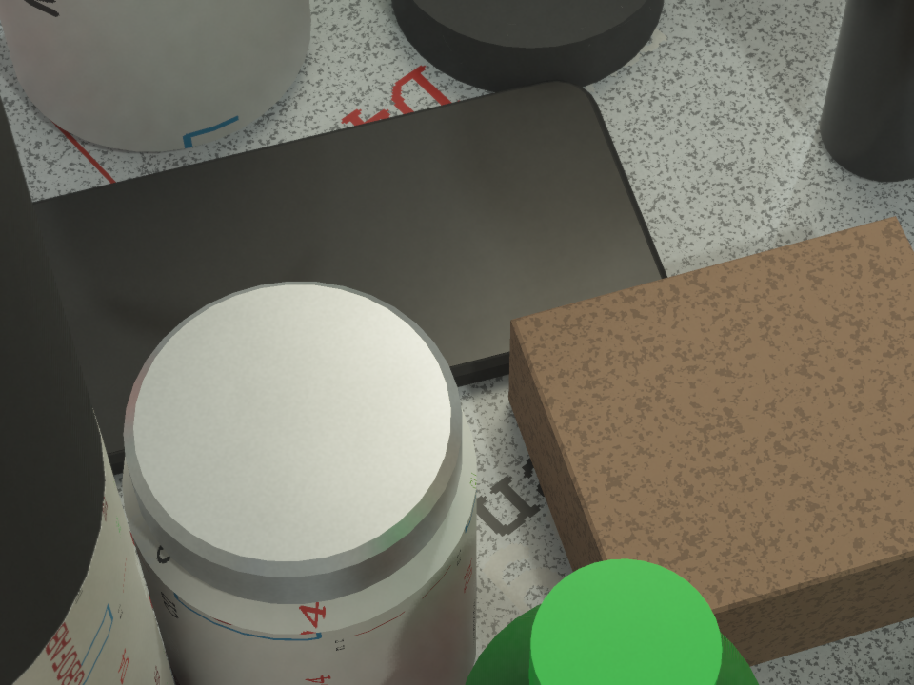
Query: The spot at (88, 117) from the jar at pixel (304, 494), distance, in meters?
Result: Approximately 0.181 metres.
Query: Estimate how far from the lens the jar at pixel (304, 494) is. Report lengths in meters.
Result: Close to 0.389 metres.
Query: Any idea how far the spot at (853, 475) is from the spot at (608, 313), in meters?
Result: The distance is about 0.063 metres.
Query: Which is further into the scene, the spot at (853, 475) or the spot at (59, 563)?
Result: The spot at (853, 475) is deeper.
